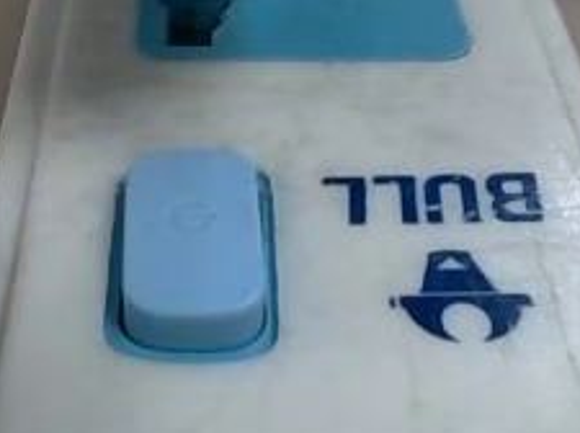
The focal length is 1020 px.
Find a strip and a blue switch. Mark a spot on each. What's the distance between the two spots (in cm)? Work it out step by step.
Strip: at (326, 351), depth ~ 7.5 cm
Blue switch: at (189, 256), depth ~ 7.7 cm
Difference in the image plane ~ 1.2 cm
Depth difference = 7.7 - 7.5 = 0.2 cm
Straight-line distance = sqrt(difference in the image plane**2 + depth difference**2) = sqrt(1.2**2 + 0.2**2) = 1.2 cm
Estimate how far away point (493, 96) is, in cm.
9.5
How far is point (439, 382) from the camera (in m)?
0.07
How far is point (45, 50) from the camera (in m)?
0.10
